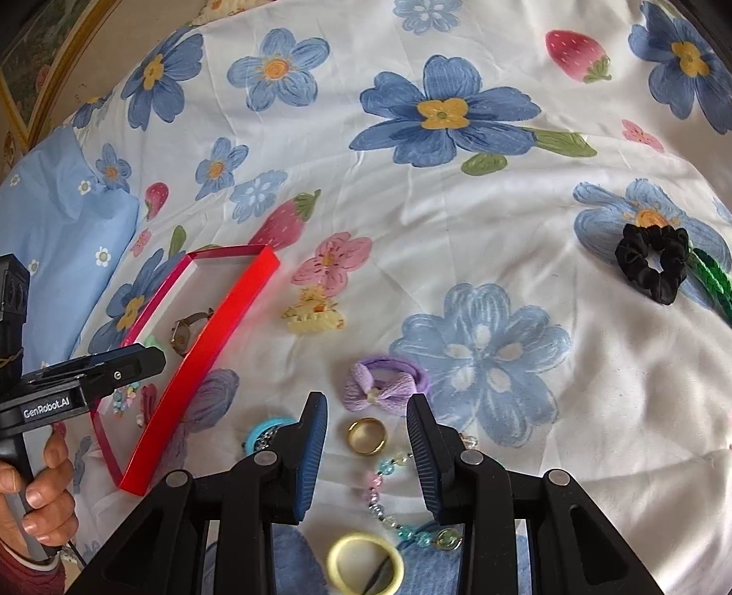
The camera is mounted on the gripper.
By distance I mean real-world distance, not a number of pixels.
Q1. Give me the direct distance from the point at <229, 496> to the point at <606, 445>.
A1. Estimated: 16.7 cm.

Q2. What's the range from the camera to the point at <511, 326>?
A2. Roughly 17.2 cm.

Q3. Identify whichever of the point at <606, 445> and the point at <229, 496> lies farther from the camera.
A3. The more distant is the point at <606, 445>.

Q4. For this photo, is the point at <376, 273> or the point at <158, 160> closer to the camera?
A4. The point at <376, 273> is closer.

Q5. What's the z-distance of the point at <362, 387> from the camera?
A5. Its depth is about 16.7 cm.

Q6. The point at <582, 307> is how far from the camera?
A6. Estimated at 15.7 cm.

